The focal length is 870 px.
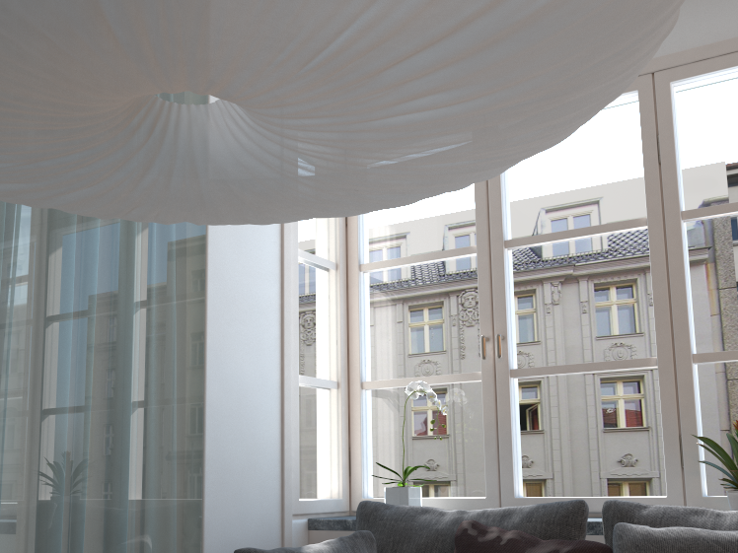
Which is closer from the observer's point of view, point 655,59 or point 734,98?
point 655,59

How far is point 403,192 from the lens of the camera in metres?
1.61

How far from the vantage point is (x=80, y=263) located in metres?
2.61

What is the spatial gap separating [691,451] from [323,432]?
120ft

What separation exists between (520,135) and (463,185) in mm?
310

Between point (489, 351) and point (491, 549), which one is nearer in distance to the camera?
point (491, 549)

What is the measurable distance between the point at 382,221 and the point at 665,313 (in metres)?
29.4

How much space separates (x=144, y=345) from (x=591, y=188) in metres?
60.9

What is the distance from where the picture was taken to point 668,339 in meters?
3.18

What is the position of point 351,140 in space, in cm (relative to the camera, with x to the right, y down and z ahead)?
(-3, -20, 131)

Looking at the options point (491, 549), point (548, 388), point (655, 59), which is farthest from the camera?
point (548, 388)

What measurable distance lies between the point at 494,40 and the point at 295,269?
254 centimetres

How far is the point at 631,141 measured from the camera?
94.1 feet

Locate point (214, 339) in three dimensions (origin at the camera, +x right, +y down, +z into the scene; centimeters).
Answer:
(-55, 23, 309)

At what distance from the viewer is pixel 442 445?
6400cm

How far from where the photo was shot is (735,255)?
56456mm

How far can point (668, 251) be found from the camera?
3240 millimetres

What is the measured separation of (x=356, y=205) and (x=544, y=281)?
62009 mm

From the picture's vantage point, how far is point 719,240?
56.1m

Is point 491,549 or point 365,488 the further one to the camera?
point 365,488

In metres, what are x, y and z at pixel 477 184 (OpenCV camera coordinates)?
(0.45, -0.38, 3.70)

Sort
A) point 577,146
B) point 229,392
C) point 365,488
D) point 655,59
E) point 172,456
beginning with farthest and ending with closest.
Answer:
point 577,146 → point 365,488 → point 655,59 → point 229,392 → point 172,456

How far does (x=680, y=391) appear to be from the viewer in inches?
123
